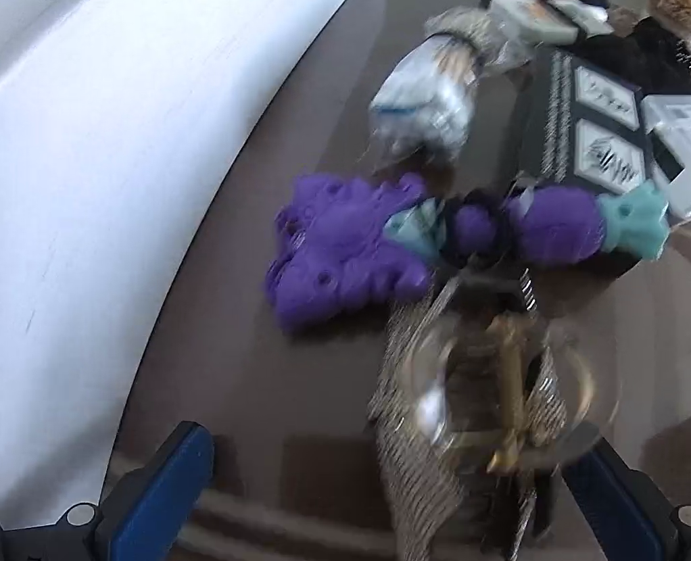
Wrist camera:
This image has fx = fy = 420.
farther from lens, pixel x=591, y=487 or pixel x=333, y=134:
Pixel x=333, y=134
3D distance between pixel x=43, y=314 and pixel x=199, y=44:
10.3 centimetres
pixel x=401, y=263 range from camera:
12.0 centimetres
